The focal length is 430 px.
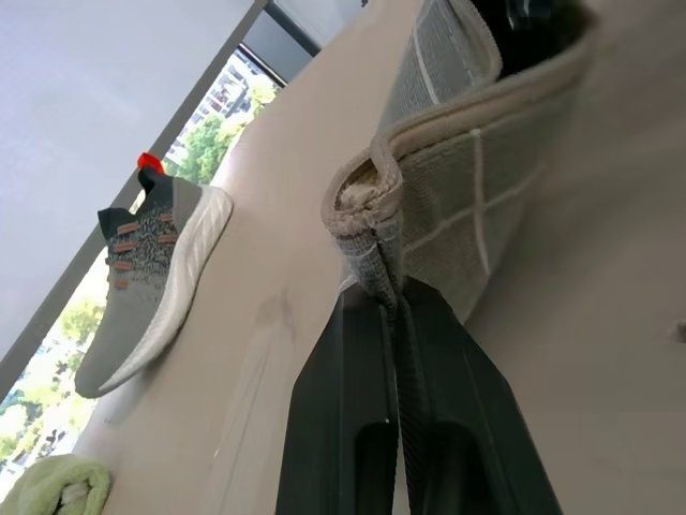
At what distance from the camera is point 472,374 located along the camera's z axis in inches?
2.55

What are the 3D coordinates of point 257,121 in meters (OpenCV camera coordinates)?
(-0.112, -0.186, 0.565)

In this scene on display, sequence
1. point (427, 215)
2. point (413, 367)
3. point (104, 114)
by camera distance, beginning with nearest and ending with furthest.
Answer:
1. point (413, 367)
2. point (427, 215)
3. point (104, 114)

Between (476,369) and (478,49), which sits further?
(478,49)

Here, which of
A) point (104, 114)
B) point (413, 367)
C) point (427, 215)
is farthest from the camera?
point (104, 114)

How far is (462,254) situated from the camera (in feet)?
0.384

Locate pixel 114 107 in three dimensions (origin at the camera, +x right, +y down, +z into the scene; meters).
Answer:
(-0.418, -0.281, 0.771)

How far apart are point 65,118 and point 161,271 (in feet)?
1.776

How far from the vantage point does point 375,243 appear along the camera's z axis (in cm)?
7.4

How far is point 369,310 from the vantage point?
0.072m

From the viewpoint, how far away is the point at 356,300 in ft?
0.240

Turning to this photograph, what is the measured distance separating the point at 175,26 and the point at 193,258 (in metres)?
0.669

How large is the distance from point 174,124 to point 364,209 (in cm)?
90.5

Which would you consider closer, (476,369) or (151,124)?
(476,369)

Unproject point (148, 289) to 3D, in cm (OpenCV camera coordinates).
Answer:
(-16.4, 2.4, 35.8)

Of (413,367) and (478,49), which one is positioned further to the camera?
(478,49)

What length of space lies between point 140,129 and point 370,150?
0.869 metres

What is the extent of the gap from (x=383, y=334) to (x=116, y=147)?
0.861 meters

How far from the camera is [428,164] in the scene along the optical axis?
90 mm

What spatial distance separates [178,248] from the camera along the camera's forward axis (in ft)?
1.240

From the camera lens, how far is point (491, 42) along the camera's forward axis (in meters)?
0.101

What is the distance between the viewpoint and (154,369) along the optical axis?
351mm

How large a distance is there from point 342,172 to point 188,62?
0.908 m
